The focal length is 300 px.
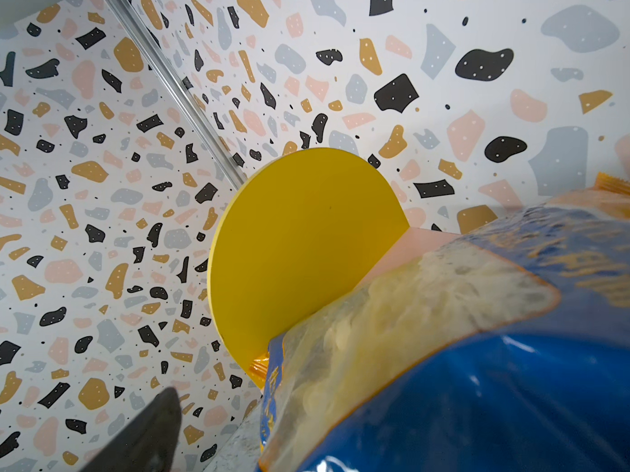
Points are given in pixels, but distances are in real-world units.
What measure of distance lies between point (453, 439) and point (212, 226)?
78.3 cm

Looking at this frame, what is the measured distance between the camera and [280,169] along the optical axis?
0.774 feet

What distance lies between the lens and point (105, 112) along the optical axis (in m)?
0.656

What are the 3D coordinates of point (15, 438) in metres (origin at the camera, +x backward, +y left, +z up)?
(-0.615, 0.604, -0.382)

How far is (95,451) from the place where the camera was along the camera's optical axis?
0.689m

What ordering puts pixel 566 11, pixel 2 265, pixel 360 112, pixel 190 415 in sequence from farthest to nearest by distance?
pixel 190 415 > pixel 2 265 > pixel 360 112 > pixel 566 11

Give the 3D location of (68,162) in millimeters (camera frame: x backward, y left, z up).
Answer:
(-634, 522, 146)

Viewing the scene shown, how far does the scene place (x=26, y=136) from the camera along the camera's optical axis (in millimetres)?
597

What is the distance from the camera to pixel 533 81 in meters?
0.258

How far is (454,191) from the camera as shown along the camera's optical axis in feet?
1.251

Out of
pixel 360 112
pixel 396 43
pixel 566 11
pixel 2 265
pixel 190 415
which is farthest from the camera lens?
pixel 190 415

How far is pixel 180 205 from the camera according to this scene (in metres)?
0.752

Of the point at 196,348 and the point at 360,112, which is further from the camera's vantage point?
the point at 196,348

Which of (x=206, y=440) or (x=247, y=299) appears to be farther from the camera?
(x=206, y=440)

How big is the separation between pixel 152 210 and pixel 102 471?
0.750 metres

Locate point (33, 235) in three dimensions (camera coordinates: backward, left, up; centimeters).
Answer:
(-61.4, 57.5, 0.2)

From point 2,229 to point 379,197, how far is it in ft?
2.424

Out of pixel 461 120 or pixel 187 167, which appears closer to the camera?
pixel 461 120

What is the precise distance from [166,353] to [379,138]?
2.289 ft

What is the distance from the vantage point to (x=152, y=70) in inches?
27.06

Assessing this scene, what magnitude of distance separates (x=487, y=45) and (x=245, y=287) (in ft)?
0.928

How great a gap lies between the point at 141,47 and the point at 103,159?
24.8 centimetres

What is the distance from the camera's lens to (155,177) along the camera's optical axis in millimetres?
719
